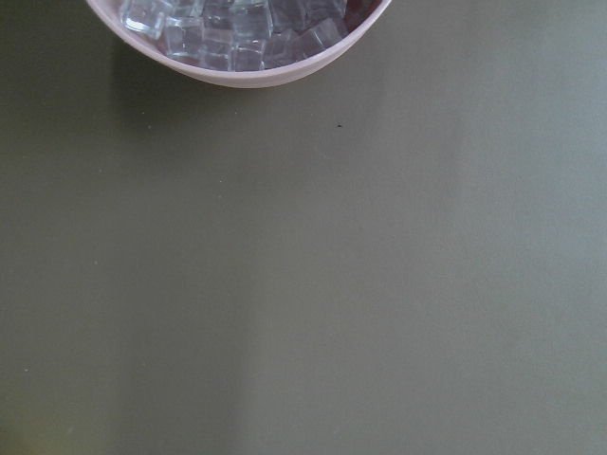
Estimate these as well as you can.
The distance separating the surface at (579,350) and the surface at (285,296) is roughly 22.7cm.
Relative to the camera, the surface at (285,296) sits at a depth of 33.3cm.
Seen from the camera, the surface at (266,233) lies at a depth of 33.4cm.
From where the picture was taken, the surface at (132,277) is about 33.3cm away.
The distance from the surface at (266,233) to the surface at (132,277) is 10.7cm.
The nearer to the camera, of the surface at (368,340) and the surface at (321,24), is the surface at (321,24).
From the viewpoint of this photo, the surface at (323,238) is 33.4cm away.
